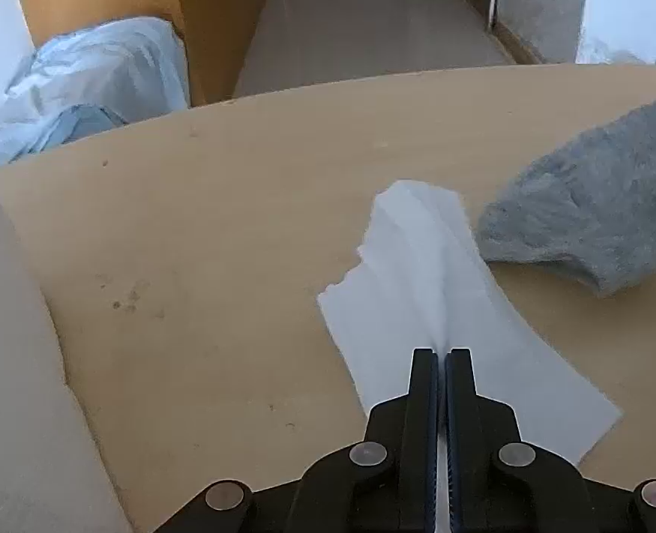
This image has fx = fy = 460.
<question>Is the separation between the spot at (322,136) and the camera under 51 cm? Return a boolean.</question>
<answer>true</answer>
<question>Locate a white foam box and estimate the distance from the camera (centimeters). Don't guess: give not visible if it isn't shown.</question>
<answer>not visible</answer>
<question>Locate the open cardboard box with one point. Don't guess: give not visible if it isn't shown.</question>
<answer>not visible</answer>
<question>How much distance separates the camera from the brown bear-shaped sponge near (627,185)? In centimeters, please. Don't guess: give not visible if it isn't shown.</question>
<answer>not visible</answer>
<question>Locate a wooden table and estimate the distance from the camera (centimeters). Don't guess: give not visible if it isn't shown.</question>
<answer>(210,209), 24.2 cm</answer>
